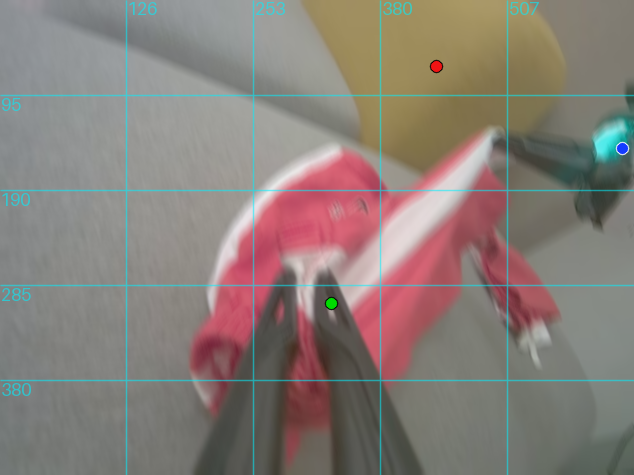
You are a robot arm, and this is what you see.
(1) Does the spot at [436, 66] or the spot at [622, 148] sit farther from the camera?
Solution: The spot at [436, 66]
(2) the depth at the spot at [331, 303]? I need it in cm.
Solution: 8.8 centimetres
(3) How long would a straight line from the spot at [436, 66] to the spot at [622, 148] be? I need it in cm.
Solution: 48.2 centimetres
